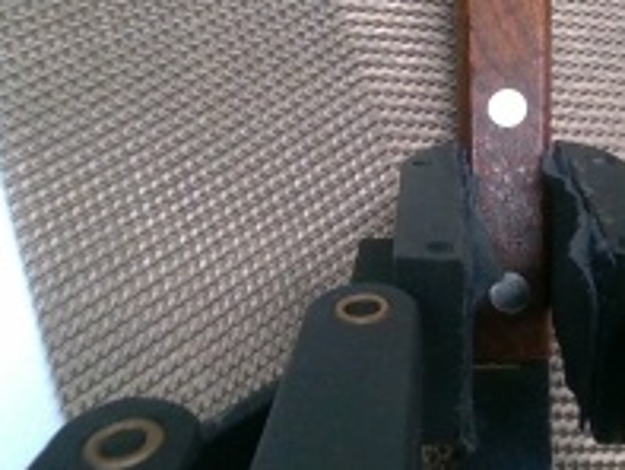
For this image, determine the depth of the woven placemat at 195,131. Answer in millimeters.
=> approx. 117 mm
distance the woven placemat at 195,131 and the surface at 23,449
Answer in millimeters.
=> approx. 53 mm
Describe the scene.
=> A dark gripper is closed around a brown handle with two round rivets. Behind it is a beige-grey woven surface, with a bright, pale area at the left edge.
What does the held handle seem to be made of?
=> Wood, with metal-looking rivets
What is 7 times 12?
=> 84
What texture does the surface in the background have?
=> A woven, ridged texture
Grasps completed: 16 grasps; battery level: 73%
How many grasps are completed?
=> 16 grasps
